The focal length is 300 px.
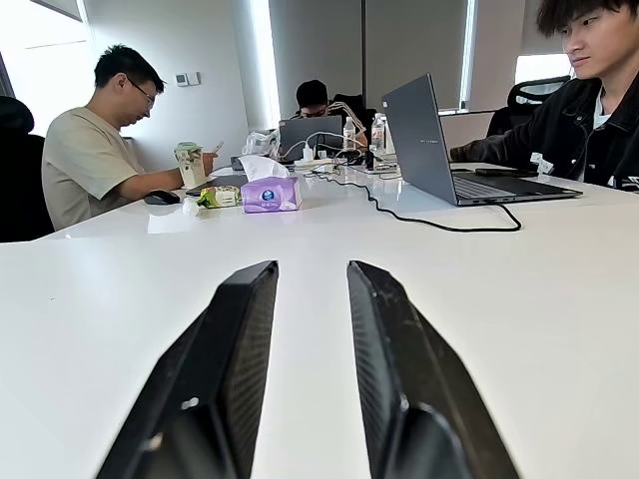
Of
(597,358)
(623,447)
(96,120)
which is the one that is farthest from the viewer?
(96,120)

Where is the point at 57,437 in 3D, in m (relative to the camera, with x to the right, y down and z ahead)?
(-0.163, 0.111, 0.183)

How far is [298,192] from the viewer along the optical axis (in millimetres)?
680

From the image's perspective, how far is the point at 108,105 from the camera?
3.295ft

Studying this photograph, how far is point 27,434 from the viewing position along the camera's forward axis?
18.5 centimetres

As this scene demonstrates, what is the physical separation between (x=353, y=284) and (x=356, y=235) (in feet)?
1.303

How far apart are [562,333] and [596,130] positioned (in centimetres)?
80.0

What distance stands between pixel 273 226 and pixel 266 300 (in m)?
0.496

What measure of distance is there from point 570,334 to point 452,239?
21.5 cm

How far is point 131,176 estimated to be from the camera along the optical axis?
93.9 cm

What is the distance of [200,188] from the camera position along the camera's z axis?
3.315 feet

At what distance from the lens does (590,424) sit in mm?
170

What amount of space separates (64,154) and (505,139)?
4.660ft

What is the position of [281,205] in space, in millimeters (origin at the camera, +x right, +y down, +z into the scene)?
(-90, -113, 658)

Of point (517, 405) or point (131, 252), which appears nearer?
point (517, 405)

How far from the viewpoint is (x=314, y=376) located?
8.55 inches

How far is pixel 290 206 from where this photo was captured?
2.159 feet

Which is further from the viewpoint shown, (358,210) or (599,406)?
(358,210)

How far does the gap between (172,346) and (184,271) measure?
369 millimetres

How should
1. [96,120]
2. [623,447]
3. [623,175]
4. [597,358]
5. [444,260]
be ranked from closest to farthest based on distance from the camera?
[623,447]
[597,358]
[444,260]
[623,175]
[96,120]

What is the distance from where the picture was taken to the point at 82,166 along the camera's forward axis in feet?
2.903

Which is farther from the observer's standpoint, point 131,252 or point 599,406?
point 131,252

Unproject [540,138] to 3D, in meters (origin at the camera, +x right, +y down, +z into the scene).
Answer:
(0.689, -0.374, 0.955)
